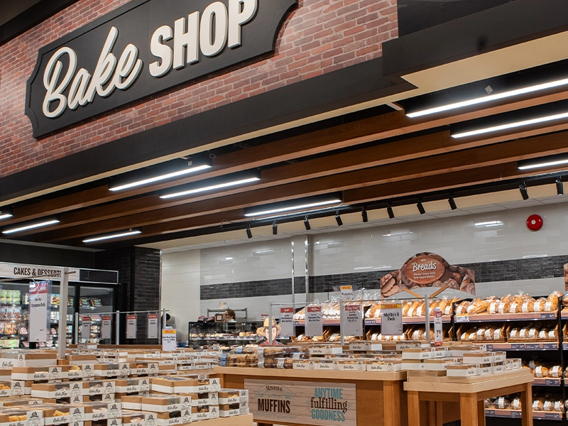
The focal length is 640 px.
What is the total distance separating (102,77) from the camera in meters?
8.28

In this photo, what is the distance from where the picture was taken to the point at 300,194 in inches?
343

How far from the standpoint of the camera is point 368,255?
1167 cm

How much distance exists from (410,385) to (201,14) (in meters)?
4.77

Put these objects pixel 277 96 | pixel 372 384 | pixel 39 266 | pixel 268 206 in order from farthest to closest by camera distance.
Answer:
pixel 39 266 → pixel 268 206 → pixel 277 96 → pixel 372 384

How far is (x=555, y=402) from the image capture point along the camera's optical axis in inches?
302

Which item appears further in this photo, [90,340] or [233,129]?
[90,340]

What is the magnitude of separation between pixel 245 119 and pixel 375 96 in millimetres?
1451

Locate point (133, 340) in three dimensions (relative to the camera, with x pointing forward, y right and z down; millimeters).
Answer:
(13144, -3102, 2621)

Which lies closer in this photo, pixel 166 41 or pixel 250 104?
pixel 250 104

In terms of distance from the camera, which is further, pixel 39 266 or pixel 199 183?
pixel 39 266

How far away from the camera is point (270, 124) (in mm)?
5979

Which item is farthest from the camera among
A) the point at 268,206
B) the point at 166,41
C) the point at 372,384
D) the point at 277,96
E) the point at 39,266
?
the point at 39,266

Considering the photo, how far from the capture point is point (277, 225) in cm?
1125

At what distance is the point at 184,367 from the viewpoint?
176 inches

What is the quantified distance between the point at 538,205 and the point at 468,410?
649 cm

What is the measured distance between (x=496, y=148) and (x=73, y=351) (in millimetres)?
4875

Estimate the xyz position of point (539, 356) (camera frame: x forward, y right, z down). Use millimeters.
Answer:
(8238, 3332, 1863)

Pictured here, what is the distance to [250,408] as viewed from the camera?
5.24 meters

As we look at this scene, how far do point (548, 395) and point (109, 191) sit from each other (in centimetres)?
625

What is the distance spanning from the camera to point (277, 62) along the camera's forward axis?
625cm

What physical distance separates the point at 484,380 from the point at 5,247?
1077cm

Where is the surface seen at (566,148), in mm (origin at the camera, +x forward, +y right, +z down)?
(6591, 2949, -670)
